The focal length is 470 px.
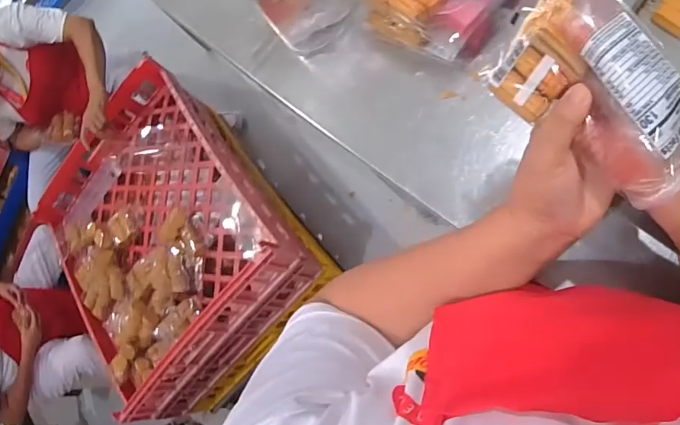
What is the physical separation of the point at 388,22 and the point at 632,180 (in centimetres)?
32.6

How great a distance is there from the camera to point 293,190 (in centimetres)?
165.2

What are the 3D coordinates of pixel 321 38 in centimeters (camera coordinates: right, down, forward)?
(-2.9, -21.2, 55.3)

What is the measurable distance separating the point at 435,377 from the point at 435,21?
349mm

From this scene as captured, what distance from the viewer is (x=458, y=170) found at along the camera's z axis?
460 mm

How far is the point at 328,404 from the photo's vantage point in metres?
0.23

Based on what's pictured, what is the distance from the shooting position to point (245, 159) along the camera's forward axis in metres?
1.45

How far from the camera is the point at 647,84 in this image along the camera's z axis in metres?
0.21

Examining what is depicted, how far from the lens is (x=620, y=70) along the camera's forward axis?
0.21m

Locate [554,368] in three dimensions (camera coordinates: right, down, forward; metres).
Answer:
(0.112, 0.088, 0.227)

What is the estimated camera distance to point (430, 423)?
0.22 metres

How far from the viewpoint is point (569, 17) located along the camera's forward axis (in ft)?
0.75

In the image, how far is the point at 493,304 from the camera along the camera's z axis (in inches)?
11.92

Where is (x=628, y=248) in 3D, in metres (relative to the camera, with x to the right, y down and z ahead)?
(0.264, 0.039, 0.375)
